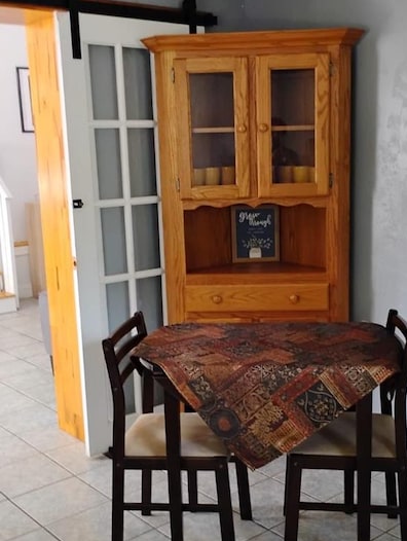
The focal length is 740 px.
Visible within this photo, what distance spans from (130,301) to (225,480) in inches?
54.7

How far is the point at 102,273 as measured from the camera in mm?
3490

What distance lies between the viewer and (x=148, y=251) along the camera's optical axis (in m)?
3.66

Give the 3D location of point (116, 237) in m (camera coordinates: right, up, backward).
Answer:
(-0.41, 0.16, -3.53)

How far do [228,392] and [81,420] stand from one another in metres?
1.52

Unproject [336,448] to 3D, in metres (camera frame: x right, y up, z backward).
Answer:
(0.44, -0.59, -2.42)

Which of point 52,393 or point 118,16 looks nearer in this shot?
point 118,16

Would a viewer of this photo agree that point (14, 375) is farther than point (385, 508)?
Yes

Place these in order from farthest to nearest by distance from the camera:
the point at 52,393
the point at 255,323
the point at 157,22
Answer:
1. the point at 52,393
2. the point at 157,22
3. the point at 255,323

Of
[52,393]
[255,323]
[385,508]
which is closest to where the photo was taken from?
[385,508]

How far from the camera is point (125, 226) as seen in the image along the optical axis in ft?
11.6

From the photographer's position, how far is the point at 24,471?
3397mm

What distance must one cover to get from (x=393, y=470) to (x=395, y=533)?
1.51 ft

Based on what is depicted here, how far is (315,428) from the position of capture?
2.31 m

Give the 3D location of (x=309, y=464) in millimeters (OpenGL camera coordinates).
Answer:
(349, -635, -2387)

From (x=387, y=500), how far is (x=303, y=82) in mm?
1815

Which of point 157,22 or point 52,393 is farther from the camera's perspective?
point 52,393

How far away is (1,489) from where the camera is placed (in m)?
3.24

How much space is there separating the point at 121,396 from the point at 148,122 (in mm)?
1567

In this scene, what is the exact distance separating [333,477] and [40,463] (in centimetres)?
137

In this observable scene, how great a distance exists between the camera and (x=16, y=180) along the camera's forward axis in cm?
713

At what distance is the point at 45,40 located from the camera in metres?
3.37

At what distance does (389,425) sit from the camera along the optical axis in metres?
2.61
